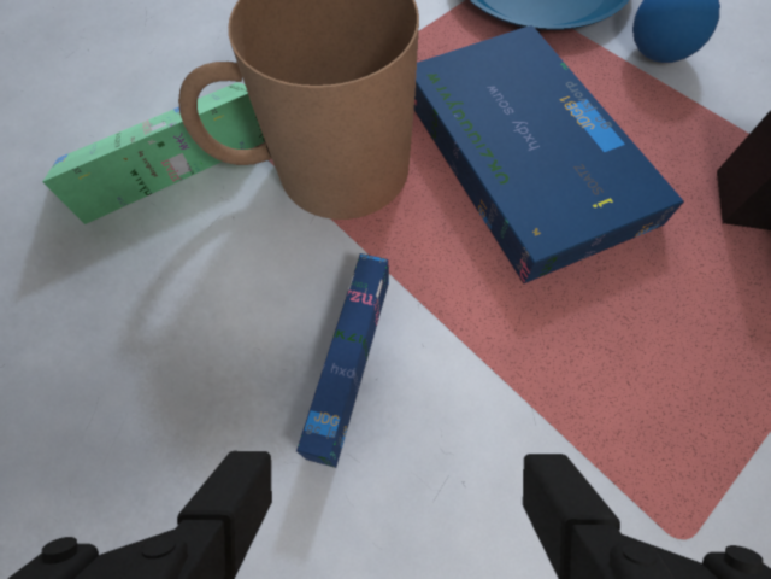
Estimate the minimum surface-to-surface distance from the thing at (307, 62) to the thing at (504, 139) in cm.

About 2 cm.

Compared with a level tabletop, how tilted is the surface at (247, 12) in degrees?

About 90°.

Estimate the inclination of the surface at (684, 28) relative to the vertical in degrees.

About 26°.

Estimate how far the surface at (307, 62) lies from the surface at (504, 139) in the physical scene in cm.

About 14 cm.

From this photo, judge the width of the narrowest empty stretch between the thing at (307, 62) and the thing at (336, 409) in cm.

About 4 cm.

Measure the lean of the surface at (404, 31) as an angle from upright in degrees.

About 1°.

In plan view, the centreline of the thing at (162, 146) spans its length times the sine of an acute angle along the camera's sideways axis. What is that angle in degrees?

About 61°.

